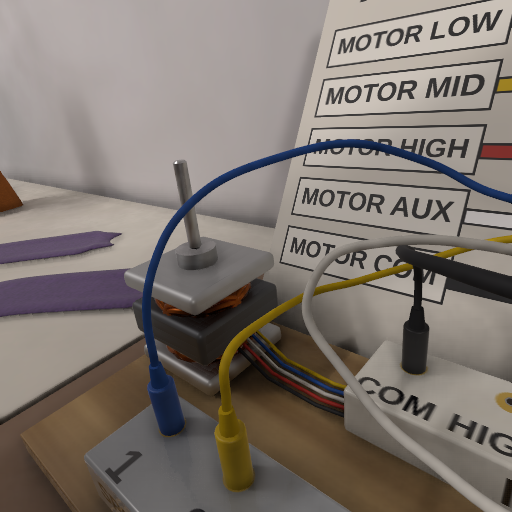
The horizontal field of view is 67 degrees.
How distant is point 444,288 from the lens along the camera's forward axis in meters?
0.236

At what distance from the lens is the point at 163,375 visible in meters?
0.168

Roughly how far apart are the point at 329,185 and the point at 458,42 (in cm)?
12.2

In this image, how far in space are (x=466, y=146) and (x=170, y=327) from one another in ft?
0.700

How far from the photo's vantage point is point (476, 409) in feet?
0.565

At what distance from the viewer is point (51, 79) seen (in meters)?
0.834

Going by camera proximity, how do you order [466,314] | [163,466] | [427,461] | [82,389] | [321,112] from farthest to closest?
[321,112], [82,389], [466,314], [163,466], [427,461]

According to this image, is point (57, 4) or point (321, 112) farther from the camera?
point (57, 4)

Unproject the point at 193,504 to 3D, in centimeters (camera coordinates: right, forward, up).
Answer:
(-2.4, 14.7, -9.4)

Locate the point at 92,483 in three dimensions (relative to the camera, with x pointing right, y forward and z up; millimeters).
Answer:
(-81, 191, -112)

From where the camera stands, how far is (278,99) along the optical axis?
477 millimetres

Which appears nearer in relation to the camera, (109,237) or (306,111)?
(306,111)

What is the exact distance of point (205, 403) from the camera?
0.231 m

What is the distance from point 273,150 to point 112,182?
18.03 inches

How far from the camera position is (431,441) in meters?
0.167

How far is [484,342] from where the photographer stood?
21.9 centimetres

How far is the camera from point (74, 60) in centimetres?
74.6

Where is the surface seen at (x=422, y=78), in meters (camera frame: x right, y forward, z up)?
(0.113, 0.262, 0.121)

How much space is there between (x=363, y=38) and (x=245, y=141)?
26.2cm

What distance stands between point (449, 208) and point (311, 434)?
0.158m

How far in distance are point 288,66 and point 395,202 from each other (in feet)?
0.888

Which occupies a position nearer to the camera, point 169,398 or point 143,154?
point 169,398

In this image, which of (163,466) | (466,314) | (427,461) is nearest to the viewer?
(427,461)
